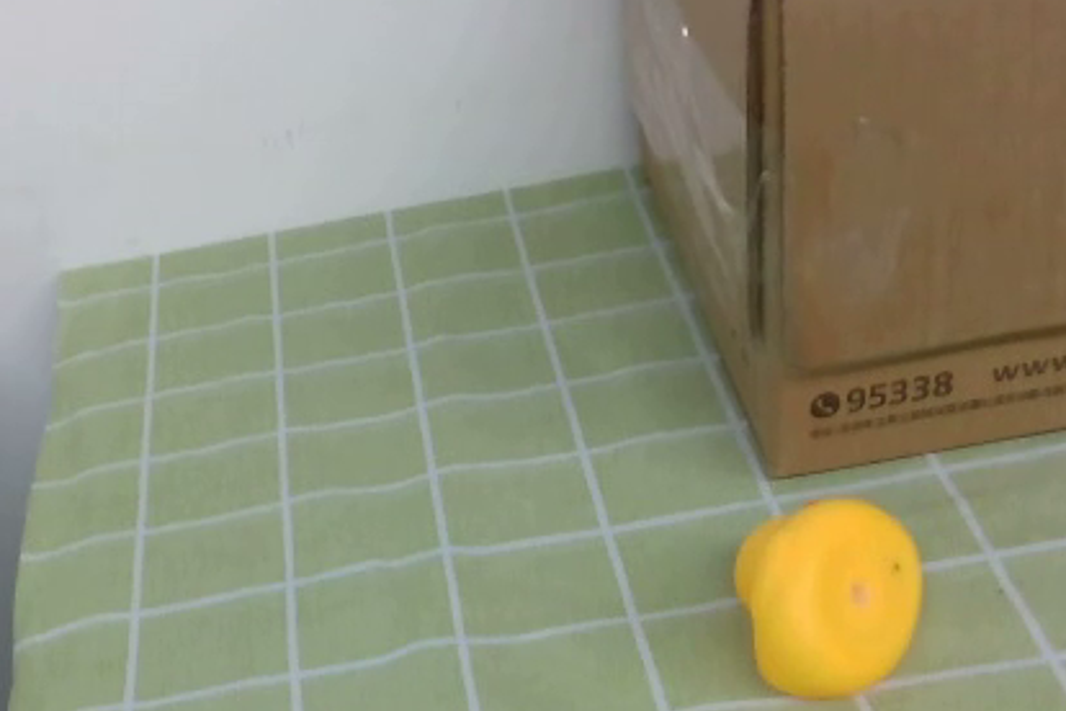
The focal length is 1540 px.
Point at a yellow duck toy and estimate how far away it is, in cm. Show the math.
Pixel: (827, 596)
Edge pixels: (811, 504), (859, 694)
Size in pixels = √((859 − 811)² + (694 − 504)²) = 196 px
Physical size ≈ 4.9 cm
Distance from the camera = focal length × physical size ÷ size in pixels = 1540 × 4.9 ÷ 196 = 38.5 cm
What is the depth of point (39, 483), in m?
0.527
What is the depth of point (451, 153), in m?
0.604
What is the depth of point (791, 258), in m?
0.405
